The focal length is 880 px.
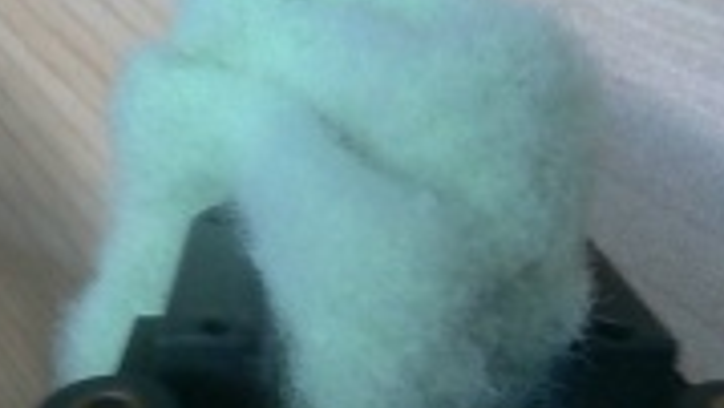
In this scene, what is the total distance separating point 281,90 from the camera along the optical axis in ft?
0.263

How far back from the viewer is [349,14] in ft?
0.261

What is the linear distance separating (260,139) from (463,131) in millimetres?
19

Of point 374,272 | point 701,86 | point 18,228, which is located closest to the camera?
point 374,272

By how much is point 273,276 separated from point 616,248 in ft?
0.191

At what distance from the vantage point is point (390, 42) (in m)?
0.076

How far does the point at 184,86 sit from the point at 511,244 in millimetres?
35

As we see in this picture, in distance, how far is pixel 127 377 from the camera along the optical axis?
7.0 centimetres

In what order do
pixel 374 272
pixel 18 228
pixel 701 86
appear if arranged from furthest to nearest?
pixel 18 228 → pixel 701 86 → pixel 374 272

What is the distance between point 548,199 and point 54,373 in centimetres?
9.8

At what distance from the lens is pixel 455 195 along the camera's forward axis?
71 millimetres

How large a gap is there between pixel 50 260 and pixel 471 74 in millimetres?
103

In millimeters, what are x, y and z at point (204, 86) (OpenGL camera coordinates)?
(-15, 11, -83)

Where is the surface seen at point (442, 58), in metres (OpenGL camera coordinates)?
(0.006, 0.012, -0.074)

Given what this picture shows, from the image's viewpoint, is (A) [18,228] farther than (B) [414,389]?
Yes

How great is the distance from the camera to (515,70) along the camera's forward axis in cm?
7.3

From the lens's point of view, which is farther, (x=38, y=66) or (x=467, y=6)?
(x=38, y=66)

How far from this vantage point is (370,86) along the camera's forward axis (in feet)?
0.246

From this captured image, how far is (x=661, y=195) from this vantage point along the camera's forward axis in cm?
11.8

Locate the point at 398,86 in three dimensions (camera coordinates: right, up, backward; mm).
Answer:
(3, 10, -74)

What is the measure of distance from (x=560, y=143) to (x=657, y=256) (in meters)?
0.048

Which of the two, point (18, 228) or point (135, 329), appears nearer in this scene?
point (135, 329)

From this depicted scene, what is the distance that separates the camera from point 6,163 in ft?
0.540
